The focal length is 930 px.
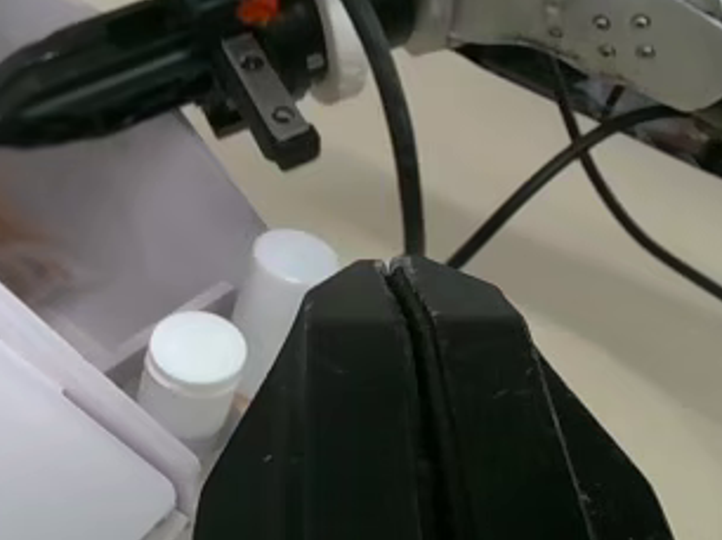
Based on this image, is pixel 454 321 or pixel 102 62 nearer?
pixel 454 321

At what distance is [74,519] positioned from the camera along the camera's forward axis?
0.172 m

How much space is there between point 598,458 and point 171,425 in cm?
16.4

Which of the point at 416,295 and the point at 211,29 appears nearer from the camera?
the point at 416,295

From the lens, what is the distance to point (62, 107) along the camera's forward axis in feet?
0.871

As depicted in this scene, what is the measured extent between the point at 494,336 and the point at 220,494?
26 millimetres

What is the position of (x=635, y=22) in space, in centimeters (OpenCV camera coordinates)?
(8.2, -7.5, 28.0)

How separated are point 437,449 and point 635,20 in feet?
0.797

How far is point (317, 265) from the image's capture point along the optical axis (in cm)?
25.0

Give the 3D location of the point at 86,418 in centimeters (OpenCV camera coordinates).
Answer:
(-5.7, 3.0, 19.1)

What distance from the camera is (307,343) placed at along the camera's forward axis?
7.4 cm

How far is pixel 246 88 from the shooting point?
0.854 ft

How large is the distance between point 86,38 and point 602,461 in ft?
0.792

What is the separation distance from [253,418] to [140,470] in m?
0.124

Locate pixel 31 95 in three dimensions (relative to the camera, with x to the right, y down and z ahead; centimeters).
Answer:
(-9.6, -5.1, 26.3)

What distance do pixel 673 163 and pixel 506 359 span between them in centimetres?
67.6

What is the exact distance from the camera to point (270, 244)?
25.0 centimetres

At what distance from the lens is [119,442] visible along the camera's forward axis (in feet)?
0.620

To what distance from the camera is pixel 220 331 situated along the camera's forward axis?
23.1 cm

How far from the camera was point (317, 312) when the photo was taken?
79 millimetres
